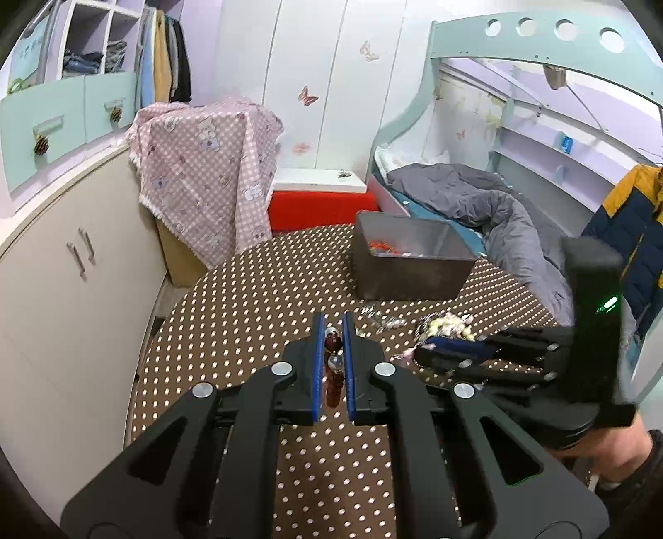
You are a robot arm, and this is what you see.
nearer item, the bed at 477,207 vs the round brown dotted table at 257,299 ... round brown dotted table
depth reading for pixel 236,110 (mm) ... 826
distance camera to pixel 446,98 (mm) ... 1495
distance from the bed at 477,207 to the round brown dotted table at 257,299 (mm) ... 1204
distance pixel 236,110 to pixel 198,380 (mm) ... 969
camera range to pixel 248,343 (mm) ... 224
